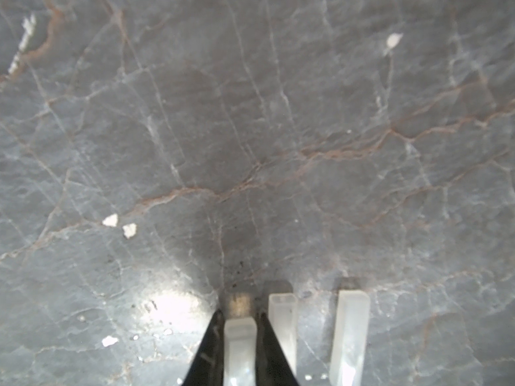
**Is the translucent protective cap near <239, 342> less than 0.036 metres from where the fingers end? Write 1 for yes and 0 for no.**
1

